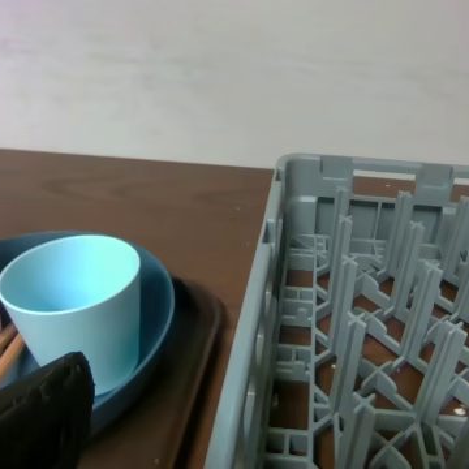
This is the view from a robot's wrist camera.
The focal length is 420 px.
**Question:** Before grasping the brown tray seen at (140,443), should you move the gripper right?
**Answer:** No.

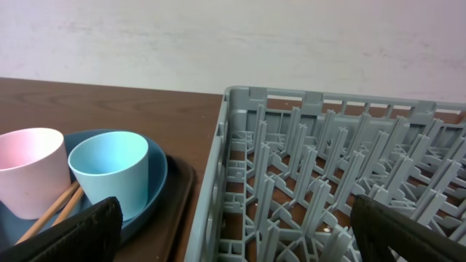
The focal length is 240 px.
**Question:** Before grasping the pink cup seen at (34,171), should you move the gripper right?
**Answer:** No.

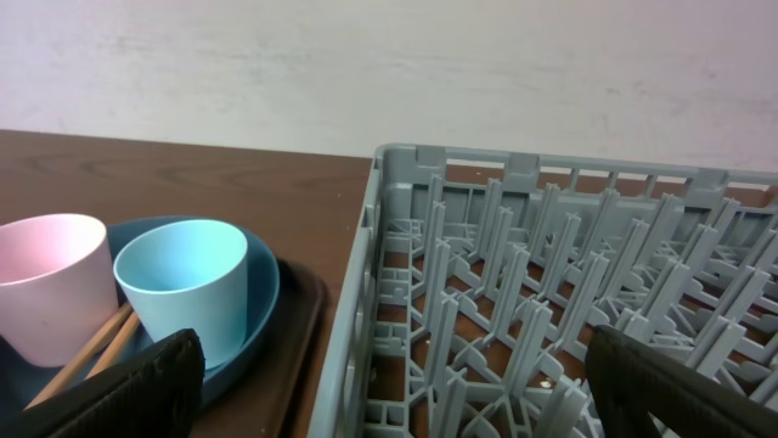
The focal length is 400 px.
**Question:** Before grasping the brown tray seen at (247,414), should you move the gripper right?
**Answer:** No.

